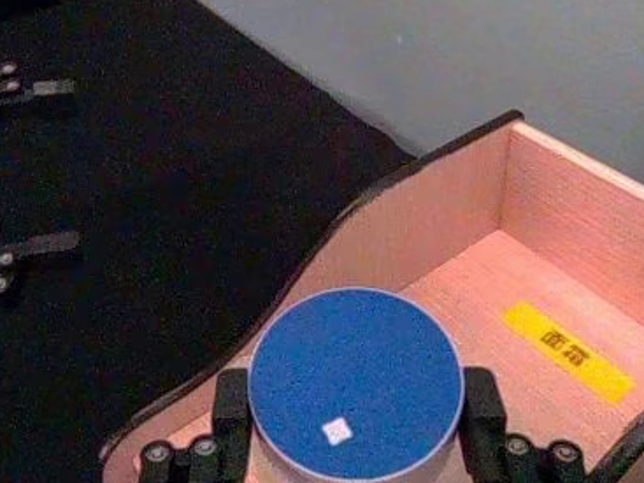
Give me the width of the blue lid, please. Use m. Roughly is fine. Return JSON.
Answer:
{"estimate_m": 0.05}
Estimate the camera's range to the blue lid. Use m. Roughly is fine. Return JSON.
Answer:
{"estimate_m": 0.15}
